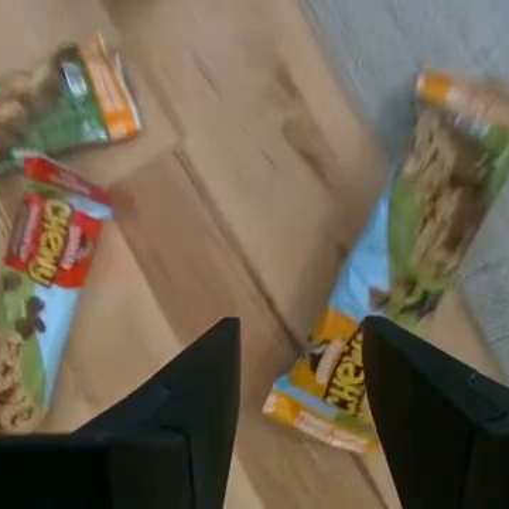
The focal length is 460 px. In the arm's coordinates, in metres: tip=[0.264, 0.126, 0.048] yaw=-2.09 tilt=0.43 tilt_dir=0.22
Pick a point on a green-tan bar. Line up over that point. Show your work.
Green-tan bar: pixel (406, 269)
Where the gripper would land: (330, 307)
Gap right in the picture ≈ 0.023 m
Gap up in the picture ≈ 0.013 m
Picture right, in the arm's axes = (cos(yaw), sin(yaw)) = (cos(-2.09), sin(-2.09)) = (-0.496, -0.868)
Picture up, in the arm's axes = (-sin(yaw), cos(yaw)) = (0.868, -0.496)
Move = gap right · picture right + gap up · picture up = 0.023 · (-0.496, -0.868) + 0.013 · (0.868, -0.496) = (0.000, -0.026) m
Target = tip + move = (0.264, 0.126) + (0.000, -0.026) = (0.264, 0.100) m
Distance to move = √(0.000² + (-0.026)²) = 0.026 m
Already lined up (within 0.02 m)? 0.026 ≥ 0.02, so no
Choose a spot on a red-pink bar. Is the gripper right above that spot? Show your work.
Red-pink bar: pixel (30, 306)
Where the gripper would land: (330, 307)
Gap right in the picture ≈ -0.114 m
Gap up in the picture ≈ -0.004 m
Picture right, in the arm's axes = (cos(yaw), sin(yaw)) = (cos(-2.09), sin(-2.09)) = (-0.496, -0.868)
Picture up, in the arm's axes = (-sin(yaw), cos(yaw)) = (0.868, -0.496)
Move = gap right · picture right + gap up · picture up = -0.114 · (-0.496, -0.868) + (-0.004) · (0.868, -0.496) = (0.053, 0.101) m
Target = tip + move = (0.264, 0.126) + (0.053, 0.101) = (0.317, 0.227) m
Distance to move = √(0.053² + 0.101²) = 0.114 m
Lined up (within 0.02 m)? 0.114 ≥ 0.02, so no
